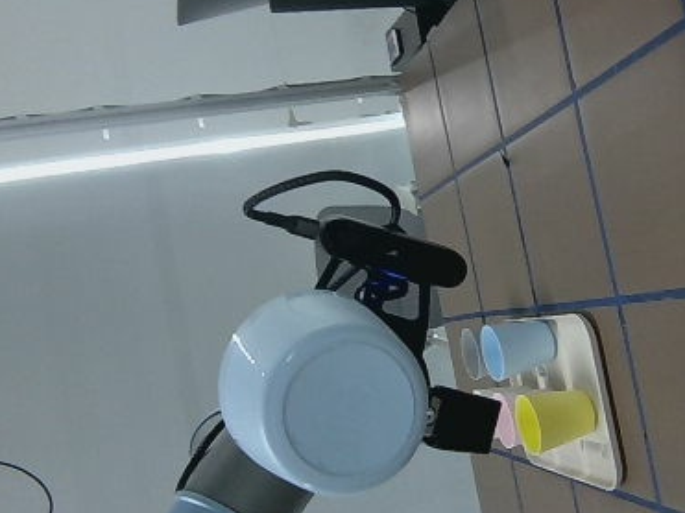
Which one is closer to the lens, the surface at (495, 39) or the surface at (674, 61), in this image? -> surface at (674, 61)
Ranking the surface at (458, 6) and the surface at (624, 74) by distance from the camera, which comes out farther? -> surface at (458, 6)
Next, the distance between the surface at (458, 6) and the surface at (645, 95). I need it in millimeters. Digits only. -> 524
